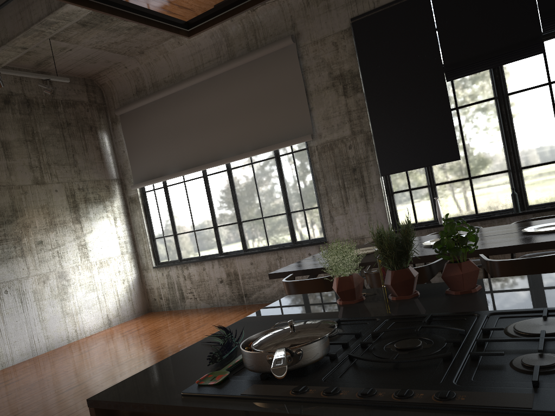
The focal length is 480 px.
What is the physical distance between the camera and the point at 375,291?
2.19 m

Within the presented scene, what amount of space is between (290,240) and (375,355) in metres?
7.40

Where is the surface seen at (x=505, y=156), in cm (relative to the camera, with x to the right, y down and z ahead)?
(320, -95, 675)

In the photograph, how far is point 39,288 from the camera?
8703mm

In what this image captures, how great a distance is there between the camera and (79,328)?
9238 millimetres

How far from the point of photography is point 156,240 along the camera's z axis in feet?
34.5

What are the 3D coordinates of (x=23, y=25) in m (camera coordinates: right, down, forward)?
(-3.34, -2.61, 6.33)

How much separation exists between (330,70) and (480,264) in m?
3.99

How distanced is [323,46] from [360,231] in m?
3.07

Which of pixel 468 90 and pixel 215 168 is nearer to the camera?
pixel 468 90

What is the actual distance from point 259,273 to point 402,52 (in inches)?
179

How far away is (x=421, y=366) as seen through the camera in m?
1.20

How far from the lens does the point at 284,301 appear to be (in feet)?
7.83

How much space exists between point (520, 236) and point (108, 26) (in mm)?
7100

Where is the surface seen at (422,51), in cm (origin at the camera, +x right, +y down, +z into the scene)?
(213, -253, 706)

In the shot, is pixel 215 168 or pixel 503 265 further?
pixel 215 168

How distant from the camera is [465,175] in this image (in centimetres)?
706

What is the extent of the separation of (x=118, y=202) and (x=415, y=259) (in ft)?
25.0

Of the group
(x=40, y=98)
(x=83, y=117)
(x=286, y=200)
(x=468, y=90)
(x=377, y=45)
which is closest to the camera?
(x=468, y=90)

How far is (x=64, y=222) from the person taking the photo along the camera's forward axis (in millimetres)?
9322

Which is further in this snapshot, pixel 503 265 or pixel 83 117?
pixel 83 117

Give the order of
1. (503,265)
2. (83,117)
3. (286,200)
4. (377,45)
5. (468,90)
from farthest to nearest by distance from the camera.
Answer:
(83,117)
(286,200)
(377,45)
(468,90)
(503,265)

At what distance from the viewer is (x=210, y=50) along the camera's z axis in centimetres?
898
